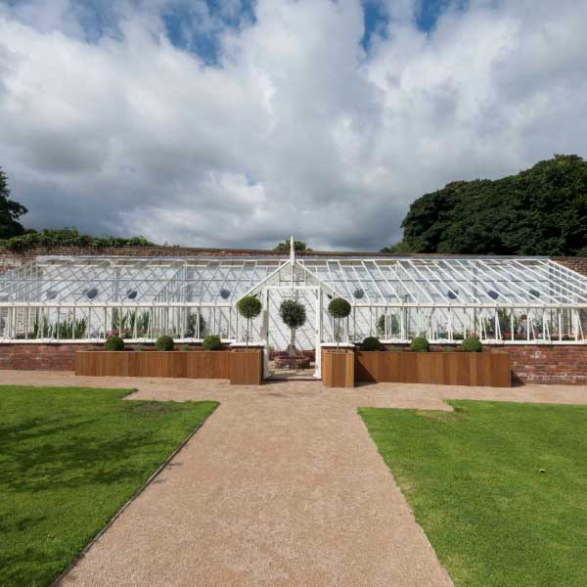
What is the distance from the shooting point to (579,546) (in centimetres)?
333

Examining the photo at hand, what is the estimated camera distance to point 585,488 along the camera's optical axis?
4594 millimetres

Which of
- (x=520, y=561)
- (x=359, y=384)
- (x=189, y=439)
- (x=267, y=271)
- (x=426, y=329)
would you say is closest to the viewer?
(x=520, y=561)

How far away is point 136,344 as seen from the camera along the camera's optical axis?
13.4 metres

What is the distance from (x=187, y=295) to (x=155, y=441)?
32.1 feet

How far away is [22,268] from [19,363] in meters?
5.34

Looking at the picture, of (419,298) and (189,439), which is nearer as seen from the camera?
(189,439)

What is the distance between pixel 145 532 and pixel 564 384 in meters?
13.8

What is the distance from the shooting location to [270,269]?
17922 mm

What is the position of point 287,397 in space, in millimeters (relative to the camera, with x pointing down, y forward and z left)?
(2615, 9406, 160)

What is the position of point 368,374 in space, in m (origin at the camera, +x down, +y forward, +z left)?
(2.58, 11.98, -2.39)

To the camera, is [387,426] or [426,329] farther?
[426,329]

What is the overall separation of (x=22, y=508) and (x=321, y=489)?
3.17m

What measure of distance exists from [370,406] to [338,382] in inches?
89.7

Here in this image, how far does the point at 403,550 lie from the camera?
333 cm

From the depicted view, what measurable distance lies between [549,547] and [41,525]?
457 centimetres

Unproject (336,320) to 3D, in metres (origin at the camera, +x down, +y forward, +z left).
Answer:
(1.04, 14.42, -1.64)

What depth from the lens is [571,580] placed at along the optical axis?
113 inches

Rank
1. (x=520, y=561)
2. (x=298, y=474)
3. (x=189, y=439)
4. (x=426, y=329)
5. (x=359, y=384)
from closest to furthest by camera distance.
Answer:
(x=520, y=561), (x=298, y=474), (x=189, y=439), (x=359, y=384), (x=426, y=329)

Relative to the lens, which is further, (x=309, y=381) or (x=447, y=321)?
(x=447, y=321)

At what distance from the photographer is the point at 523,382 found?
1259 centimetres

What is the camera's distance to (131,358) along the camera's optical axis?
1205 centimetres

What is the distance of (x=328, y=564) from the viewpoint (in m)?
3.12
